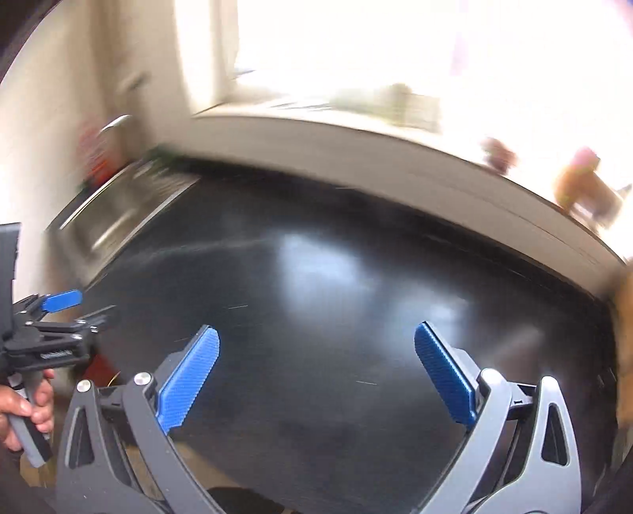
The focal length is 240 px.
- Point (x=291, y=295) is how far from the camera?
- 0.376m
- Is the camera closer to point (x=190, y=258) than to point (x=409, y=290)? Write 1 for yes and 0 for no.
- 0
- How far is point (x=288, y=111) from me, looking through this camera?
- 0.426m
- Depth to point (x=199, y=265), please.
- 0.421m
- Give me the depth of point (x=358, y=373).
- 0.296m
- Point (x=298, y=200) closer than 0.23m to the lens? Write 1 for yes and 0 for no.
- 0
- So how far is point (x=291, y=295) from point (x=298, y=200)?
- 0.234m
